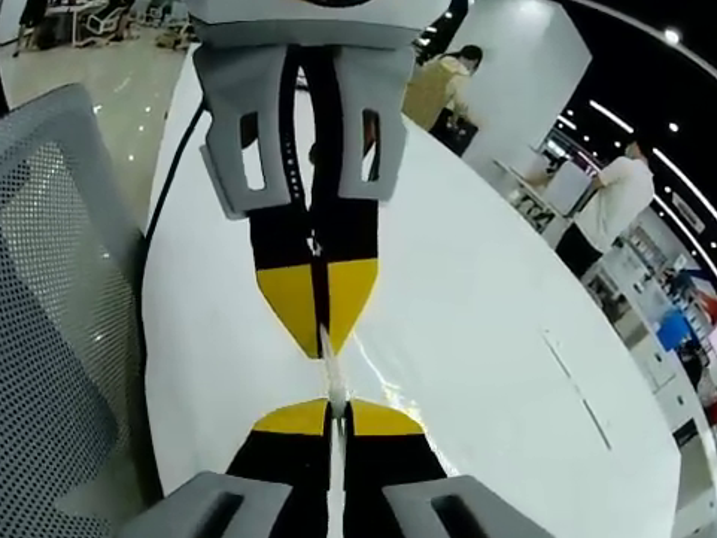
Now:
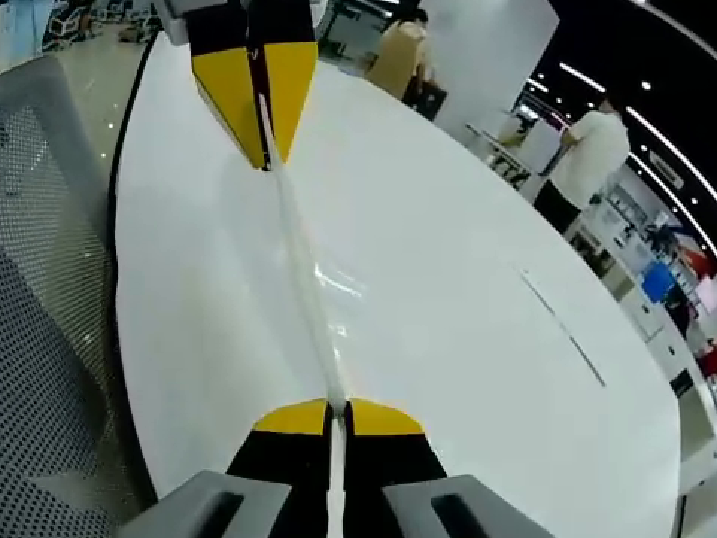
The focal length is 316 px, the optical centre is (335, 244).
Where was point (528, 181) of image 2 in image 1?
[552, 222]
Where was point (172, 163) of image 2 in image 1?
[201, 198]
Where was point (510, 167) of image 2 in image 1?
[535, 205]
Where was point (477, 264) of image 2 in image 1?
[500, 322]
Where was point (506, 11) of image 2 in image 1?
[540, 46]
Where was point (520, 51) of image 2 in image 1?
[552, 87]
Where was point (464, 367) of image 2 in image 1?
[478, 433]
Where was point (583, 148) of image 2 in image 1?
[611, 195]
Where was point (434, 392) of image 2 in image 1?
[447, 459]
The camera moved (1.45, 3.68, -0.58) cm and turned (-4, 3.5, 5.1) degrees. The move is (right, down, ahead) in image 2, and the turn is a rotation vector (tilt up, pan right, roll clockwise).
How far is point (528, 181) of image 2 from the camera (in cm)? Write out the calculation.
In image 1: (552, 222)
Lens distortion: too large to triangulate
Depth by eye ≈ 192.3 cm
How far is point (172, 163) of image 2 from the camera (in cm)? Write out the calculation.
In image 1: (201, 198)
Lens distortion: too large to triangulate
Depth by eye ≈ 34.0 cm
